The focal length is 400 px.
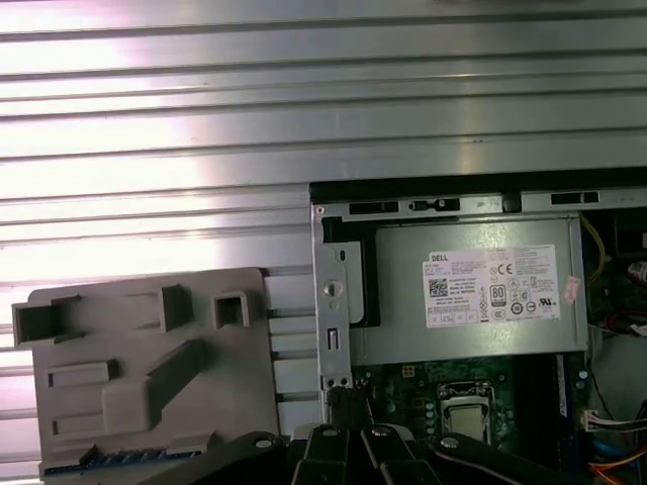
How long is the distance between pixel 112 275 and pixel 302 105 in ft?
0.792

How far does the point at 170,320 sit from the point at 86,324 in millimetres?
91

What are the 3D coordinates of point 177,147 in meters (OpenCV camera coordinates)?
(-0.138, -0.096, 0.380)

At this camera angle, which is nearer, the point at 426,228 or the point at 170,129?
the point at 426,228

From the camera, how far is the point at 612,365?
381 millimetres

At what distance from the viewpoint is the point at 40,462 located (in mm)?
369

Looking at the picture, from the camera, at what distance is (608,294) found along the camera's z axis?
34.7 centimetres

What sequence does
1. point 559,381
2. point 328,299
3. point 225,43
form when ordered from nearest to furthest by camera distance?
point 328,299 < point 559,381 < point 225,43

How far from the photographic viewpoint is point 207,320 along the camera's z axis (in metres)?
0.370

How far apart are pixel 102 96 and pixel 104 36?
2.28 inches

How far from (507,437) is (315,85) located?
376 millimetres

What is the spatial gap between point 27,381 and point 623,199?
1.614 ft

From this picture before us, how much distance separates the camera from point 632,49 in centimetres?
39.1

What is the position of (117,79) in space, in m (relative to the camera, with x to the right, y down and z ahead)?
(-0.196, -0.162, 0.381)

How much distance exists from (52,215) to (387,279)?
333mm

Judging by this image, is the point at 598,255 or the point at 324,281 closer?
the point at 324,281

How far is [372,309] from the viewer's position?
0.701 ft

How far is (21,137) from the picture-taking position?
0.378 metres

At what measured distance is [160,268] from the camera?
37.6 cm

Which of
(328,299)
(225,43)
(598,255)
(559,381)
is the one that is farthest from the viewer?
(225,43)

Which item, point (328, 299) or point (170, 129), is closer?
point (328, 299)

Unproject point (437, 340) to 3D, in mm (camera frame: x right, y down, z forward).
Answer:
(65, 52, 225)

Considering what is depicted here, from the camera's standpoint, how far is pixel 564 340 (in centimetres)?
22.7
